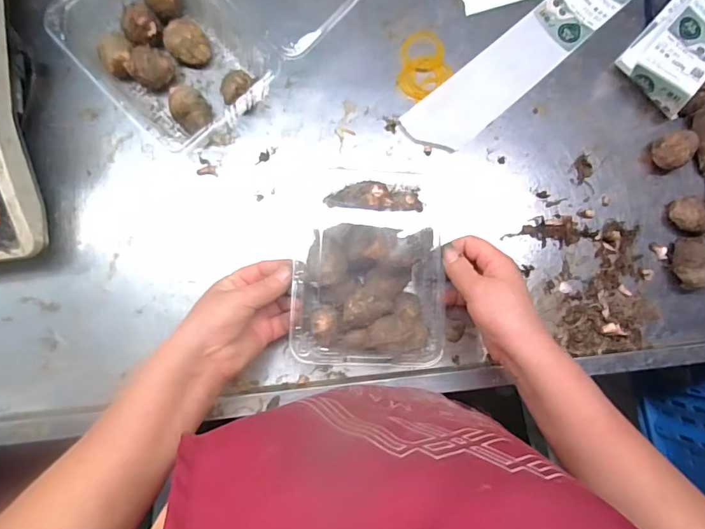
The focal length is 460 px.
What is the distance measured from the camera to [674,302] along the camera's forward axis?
0.464 meters

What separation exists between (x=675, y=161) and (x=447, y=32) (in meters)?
0.262

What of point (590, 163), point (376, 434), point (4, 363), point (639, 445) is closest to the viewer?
point (376, 434)

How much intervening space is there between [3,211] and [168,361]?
0.193 metres

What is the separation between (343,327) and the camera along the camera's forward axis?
409 mm

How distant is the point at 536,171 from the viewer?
0.472 m

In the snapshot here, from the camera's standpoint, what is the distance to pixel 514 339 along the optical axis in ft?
1.139

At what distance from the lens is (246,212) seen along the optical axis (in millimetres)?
450

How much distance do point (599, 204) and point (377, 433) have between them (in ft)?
1.194

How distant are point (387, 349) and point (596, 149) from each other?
31.0 centimetres

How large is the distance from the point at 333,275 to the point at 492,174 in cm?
20.9

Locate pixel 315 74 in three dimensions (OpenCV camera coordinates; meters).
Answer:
(-0.036, -0.190, 0.469)

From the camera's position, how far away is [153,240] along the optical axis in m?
0.445

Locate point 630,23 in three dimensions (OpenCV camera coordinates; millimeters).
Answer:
(295, -254, 483)

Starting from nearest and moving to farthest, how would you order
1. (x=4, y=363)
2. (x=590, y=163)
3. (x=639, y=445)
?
(x=639, y=445)
(x=4, y=363)
(x=590, y=163)

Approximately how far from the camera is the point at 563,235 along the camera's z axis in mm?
464

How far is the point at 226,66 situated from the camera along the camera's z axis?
18.30 inches

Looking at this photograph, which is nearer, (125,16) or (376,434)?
(376,434)

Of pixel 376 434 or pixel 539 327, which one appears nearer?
pixel 376 434

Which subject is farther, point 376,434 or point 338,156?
point 338,156

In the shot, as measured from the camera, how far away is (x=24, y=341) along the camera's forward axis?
1.393ft

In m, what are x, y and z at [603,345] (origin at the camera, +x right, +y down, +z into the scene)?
(0.249, 0.080, 0.449)

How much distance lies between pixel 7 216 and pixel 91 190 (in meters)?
0.073
